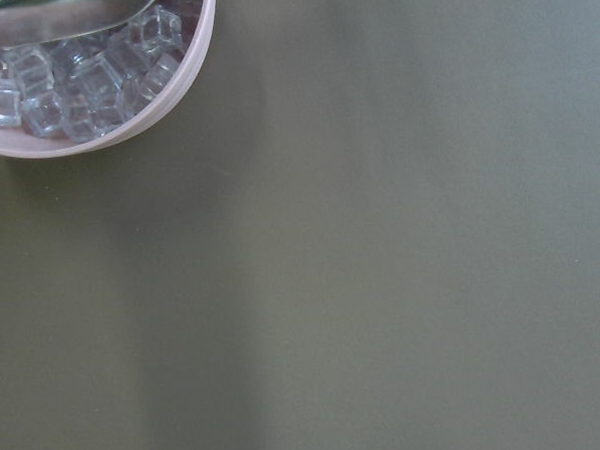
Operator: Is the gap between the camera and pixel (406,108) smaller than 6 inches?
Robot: no
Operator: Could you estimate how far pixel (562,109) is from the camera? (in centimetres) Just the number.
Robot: 33.0
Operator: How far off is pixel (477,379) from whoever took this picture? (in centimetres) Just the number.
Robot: 34.1
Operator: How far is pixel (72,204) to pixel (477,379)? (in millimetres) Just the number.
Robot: 330
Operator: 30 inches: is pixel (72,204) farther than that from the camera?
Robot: no
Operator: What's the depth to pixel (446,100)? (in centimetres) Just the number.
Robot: 33.4
